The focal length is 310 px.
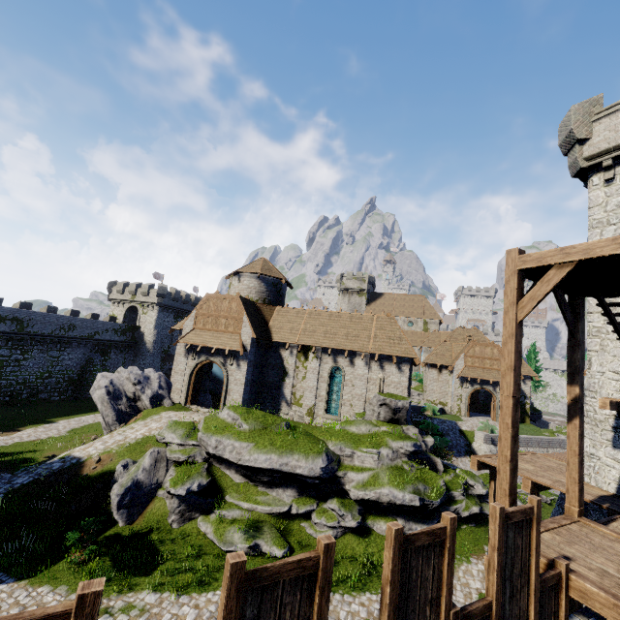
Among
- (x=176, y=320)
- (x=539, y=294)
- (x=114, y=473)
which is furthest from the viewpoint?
(x=176, y=320)

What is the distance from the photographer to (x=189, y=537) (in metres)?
14.5

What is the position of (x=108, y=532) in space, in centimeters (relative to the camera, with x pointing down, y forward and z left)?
(1021, 1424, 924)

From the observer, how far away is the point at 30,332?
34531 millimetres

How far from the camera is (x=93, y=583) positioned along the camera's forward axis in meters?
2.26

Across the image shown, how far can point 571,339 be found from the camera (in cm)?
821

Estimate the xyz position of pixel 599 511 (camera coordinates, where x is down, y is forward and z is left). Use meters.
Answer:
(7.60, 11.73, -10.94)

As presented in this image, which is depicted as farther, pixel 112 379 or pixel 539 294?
pixel 112 379

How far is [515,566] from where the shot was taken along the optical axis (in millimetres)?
4660

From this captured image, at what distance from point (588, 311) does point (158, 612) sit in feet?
67.8

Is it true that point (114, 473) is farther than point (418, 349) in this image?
No

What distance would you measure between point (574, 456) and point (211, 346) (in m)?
21.6

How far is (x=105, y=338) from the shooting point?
1703 inches

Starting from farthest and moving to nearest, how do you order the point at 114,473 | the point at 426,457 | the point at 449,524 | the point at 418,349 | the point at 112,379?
1. the point at 418,349
2. the point at 112,379
3. the point at 426,457
4. the point at 114,473
5. the point at 449,524

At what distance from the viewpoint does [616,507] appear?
10.2 metres

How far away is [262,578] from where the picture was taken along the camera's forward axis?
9.16ft

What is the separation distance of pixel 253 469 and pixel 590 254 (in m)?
15.9

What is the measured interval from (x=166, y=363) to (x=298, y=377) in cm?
3463

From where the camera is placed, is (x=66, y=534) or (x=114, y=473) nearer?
(x=66, y=534)

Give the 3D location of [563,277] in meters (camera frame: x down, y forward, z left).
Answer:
(-0.64, 6.13, -5.01)

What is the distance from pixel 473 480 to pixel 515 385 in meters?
17.9

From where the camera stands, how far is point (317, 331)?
25.9 m

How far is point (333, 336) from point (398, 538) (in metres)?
21.8
